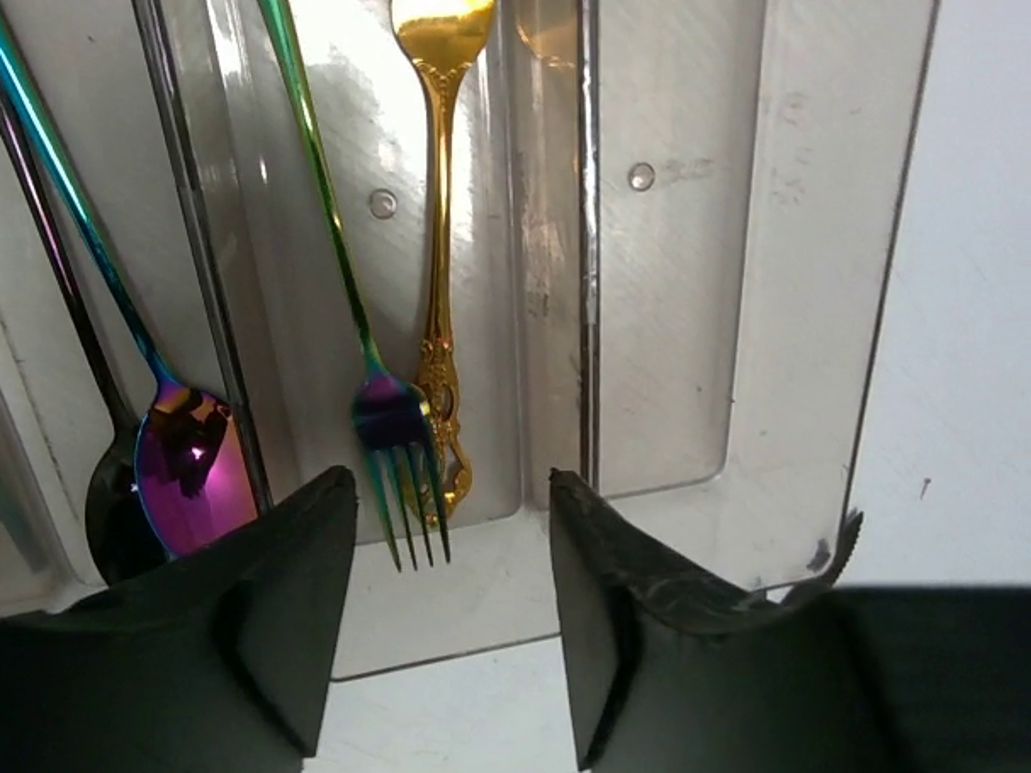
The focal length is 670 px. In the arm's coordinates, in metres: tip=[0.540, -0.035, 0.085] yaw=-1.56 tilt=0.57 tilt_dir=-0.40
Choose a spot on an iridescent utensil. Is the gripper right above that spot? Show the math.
Iridescent utensil: at (391, 411)
Spot straight below the gripper: (405, 387)
Error right in the picture ≈ -0.005 m
Error up in the picture ≈ -0.007 m
Picture right, in the arm's axes = (cos(yaw), sin(yaw)) = (cos(-1.56), sin(-1.56)) = (0.011, -1.000)
Picture up, in the arm's axes = (-sin(yaw), cos(yaw)) = (1.000, 0.011)
Move = error right × picture right + error up × picture up = -0.005 × (0.011, -1.000) + (-0.007) × (1.000, 0.011) = (-0.007, 0.005) m
New position = tip + move = (0.540, -0.035) + (-0.007, 0.005) = (0.533, -0.030) m
Length of the move = √((-0.007)² + 0.005²) = 0.009 m
Lined up (within 0.02 m)? 0.009 < 0.02, so yes
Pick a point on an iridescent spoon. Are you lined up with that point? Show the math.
Iridescent spoon: at (194, 488)
Spot straight below the gripper: (405, 387)
Error right in the picture ≈ -0.063 m
Error up in the picture ≈ -0.019 m
Picture right, in the arm's axes = (cos(yaw), sin(yaw)) = (cos(-1.56), sin(-1.56)) = (0.011, -1.000)
Picture up, in the arm's axes = (-sin(yaw), cos(yaw)) = (1.000, 0.011)
Move = error right × picture right + error up × picture up = -0.063 × (0.011, -1.000) + (-0.019) × (1.000, 0.011) = (-0.020, 0.063) m
New position = tip + move = (0.540, -0.035) + (-0.020, 0.063) = (0.520, 0.028) m
Length of the move = √((-0.020)² + 0.063²) = 0.066 m
Lined up (within 0.02 m)? 0.066 ≥ 0.02, so no
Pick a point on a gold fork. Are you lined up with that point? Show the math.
Gold fork: at (440, 29)
Spot straight below the gripper: (405, 387)
Error right in the picture ≈ 0.012 m
Error up in the picture ≈ 0.100 m
Picture right, in the arm's axes = (cos(yaw), sin(yaw)) = (cos(-1.56), sin(-1.56)) = (0.011, -1.000)
Picture up, in the arm's axes = (-sin(yaw), cos(yaw)) = (1.000, 0.011)
Move = error right × picture right + error up × picture up = 0.012 × (0.011, -1.000) + 0.100 × (1.000, 0.011) = (0.100, -0.011) m
New position = tip + move = (0.540, -0.035) + (0.100, -0.011) = (0.640, -0.046) m
Length of the move = √(0.100² + (-0.011)²) = 0.101 m
Lined up (within 0.02 m)? 0.101 ≥ 0.02, so no
